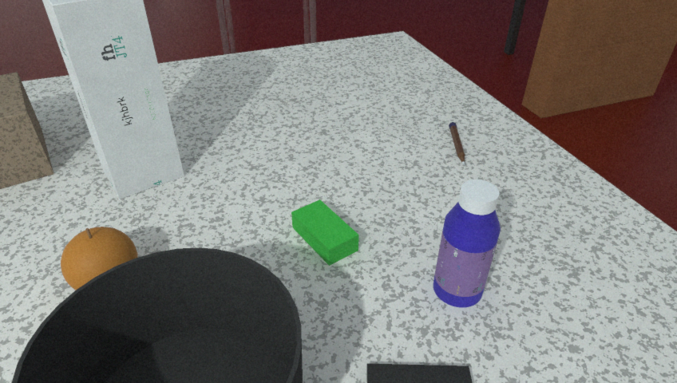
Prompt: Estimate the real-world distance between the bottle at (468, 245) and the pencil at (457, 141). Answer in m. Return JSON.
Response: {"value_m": 0.283}

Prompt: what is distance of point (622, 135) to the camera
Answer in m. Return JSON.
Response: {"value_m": 1.866}

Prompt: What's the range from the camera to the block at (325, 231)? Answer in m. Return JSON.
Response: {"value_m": 0.490}

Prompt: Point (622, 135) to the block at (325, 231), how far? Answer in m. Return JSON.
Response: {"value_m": 1.783}

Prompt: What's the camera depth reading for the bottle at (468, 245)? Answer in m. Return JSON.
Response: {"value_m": 0.396}

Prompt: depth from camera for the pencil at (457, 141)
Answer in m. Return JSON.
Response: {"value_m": 0.651}

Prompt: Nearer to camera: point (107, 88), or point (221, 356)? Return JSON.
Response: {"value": "point (221, 356)"}

